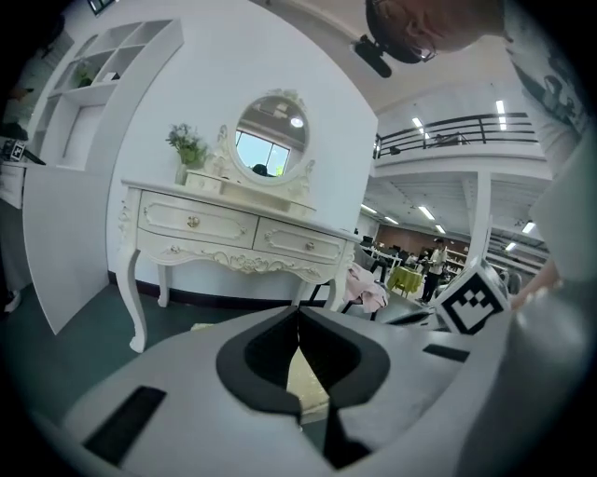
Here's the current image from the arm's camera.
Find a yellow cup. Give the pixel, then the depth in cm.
I can't tell, because I don't see any yellow cup.
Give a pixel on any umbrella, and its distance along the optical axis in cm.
I can't find the umbrella in this picture.
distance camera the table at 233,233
45 cm
